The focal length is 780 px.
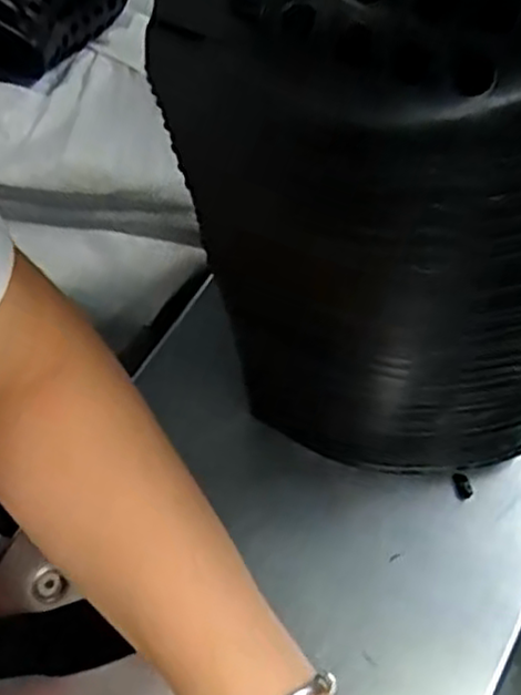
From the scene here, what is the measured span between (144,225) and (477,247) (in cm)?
35.0

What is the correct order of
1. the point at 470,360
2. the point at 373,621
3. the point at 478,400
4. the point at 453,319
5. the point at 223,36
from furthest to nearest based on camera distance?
the point at 373,621 → the point at 478,400 → the point at 470,360 → the point at 453,319 → the point at 223,36

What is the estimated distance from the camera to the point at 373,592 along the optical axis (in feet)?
1.250

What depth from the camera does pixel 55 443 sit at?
0.288m

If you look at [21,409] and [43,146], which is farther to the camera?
[43,146]

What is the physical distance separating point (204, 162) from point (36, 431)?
0.384 ft

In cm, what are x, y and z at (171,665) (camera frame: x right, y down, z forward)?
(-3.2, 11.3, 27.6)

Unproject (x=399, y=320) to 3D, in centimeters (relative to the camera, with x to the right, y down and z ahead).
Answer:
(5.0, -1.0, 27.6)

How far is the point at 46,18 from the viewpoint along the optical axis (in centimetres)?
50.2

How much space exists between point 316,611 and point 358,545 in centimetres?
3.8

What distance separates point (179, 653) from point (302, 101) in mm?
191

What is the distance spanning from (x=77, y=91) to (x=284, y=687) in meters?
0.409

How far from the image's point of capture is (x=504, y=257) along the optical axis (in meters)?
0.239

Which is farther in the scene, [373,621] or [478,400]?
[373,621]

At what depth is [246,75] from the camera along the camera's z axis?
0.224 meters

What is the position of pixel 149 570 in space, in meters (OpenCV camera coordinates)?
(-0.040, 0.080, 0.279)

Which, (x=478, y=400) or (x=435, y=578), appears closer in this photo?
(x=478, y=400)

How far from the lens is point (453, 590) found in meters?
0.377

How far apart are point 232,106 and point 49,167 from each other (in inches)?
11.60

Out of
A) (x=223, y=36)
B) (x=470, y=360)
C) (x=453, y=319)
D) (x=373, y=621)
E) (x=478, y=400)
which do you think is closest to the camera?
(x=223, y=36)

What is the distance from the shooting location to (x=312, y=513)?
0.402 m

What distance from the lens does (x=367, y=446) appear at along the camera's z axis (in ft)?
1.276

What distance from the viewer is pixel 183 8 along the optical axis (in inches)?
8.60
